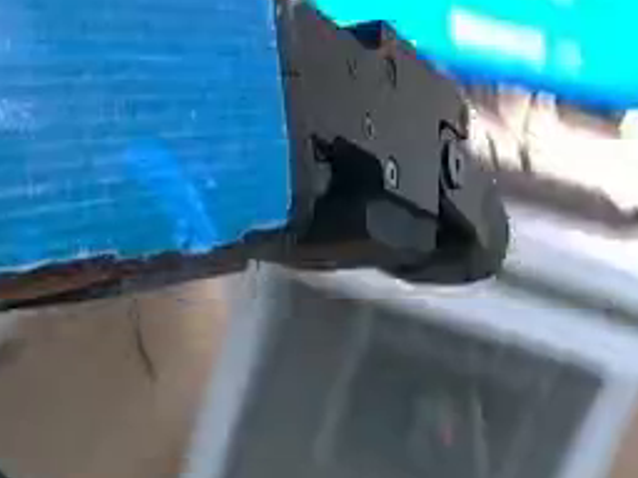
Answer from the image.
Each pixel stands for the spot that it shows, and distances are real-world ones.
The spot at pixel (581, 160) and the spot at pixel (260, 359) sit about 0.53 m from each other.
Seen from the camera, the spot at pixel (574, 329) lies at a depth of 1.10 m.
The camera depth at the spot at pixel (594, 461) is 1.32 m.
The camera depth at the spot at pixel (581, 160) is 1.40 m.
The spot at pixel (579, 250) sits 1.06 m from the camera.
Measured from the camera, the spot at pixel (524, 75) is 1.23 m away.
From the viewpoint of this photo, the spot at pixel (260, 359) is 1.38 m away.
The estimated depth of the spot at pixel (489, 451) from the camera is 1.42 m.
